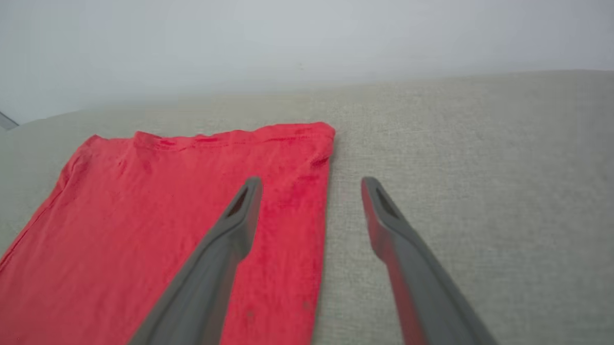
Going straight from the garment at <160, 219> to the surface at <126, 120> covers 22.5 cm.
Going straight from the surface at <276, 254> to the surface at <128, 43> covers 51.9 cm.
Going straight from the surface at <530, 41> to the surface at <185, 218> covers 53.0 cm.
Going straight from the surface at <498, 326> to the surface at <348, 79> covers 41.9 cm.
